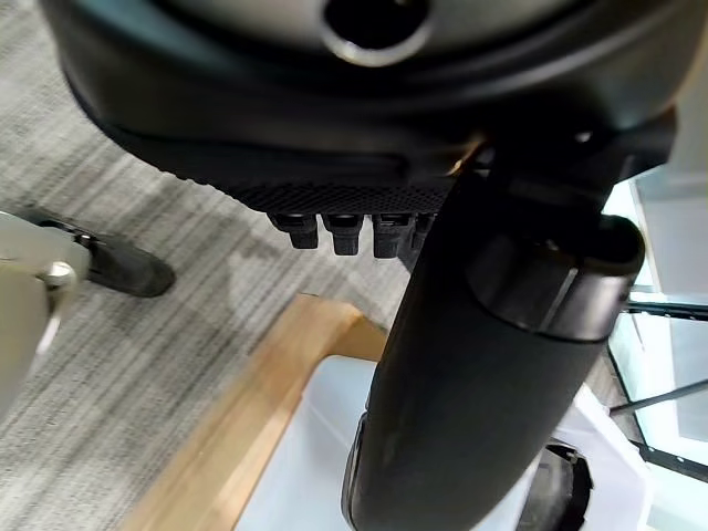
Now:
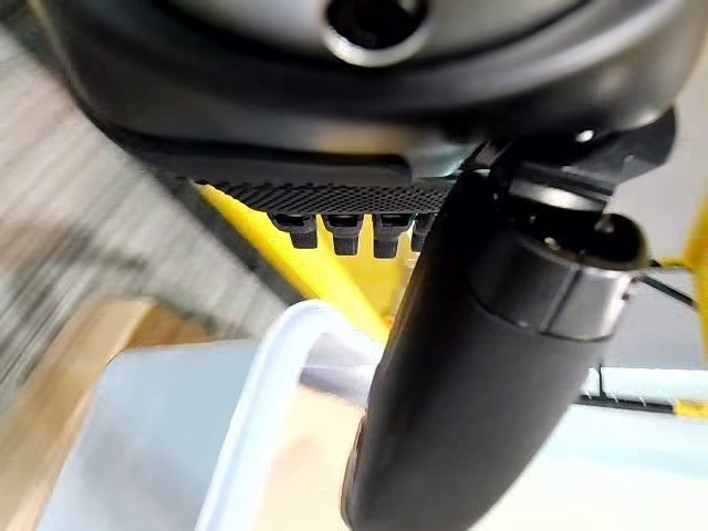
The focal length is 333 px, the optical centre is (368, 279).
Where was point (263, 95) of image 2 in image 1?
on the gripper
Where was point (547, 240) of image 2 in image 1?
on the gripper
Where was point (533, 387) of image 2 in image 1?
on the gripper
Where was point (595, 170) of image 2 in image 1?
on the gripper
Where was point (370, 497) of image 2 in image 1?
on the gripper
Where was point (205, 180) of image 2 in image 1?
on the gripper
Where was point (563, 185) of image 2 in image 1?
on the gripper
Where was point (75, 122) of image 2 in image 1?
hidden
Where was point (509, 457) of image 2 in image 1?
on the gripper
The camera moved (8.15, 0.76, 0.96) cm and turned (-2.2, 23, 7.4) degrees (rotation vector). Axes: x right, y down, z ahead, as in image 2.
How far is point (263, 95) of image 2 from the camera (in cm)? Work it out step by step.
Match in image 1: it moves with the camera, so can't triangulate
Estimated depth ≈ 5.2 cm
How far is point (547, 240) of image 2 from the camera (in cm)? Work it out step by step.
Match in image 1: it moves with the camera, so can't triangulate
Estimated depth ≈ 5.7 cm
